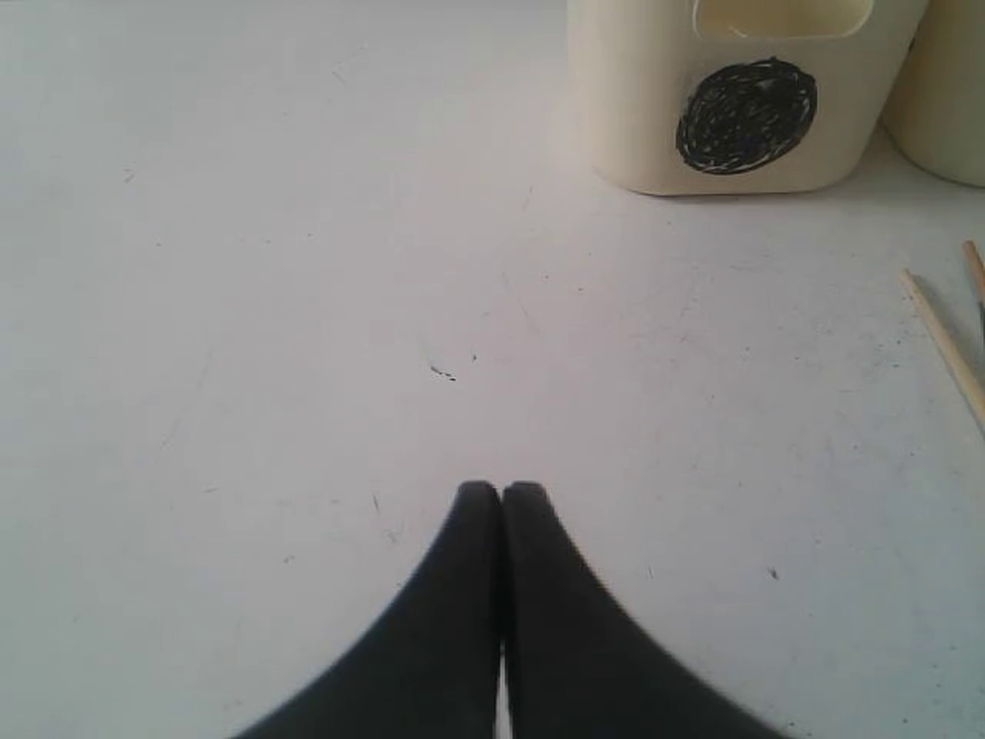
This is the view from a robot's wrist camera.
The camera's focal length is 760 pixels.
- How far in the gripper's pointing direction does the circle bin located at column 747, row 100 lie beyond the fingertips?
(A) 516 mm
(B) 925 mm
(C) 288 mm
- C
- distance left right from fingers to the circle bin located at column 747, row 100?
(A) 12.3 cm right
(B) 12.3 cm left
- A
